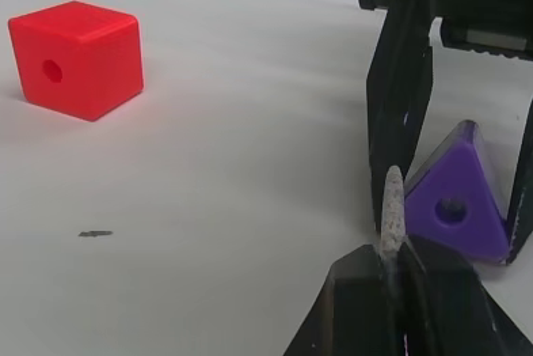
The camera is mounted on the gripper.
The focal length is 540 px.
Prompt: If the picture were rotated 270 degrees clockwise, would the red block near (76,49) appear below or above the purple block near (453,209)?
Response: Below.

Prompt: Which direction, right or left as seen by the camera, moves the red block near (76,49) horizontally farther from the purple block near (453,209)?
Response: Left.

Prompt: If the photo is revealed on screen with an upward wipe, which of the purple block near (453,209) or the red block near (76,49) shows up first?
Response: The purple block.

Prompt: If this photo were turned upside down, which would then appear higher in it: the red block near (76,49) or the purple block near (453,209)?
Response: The purple block.

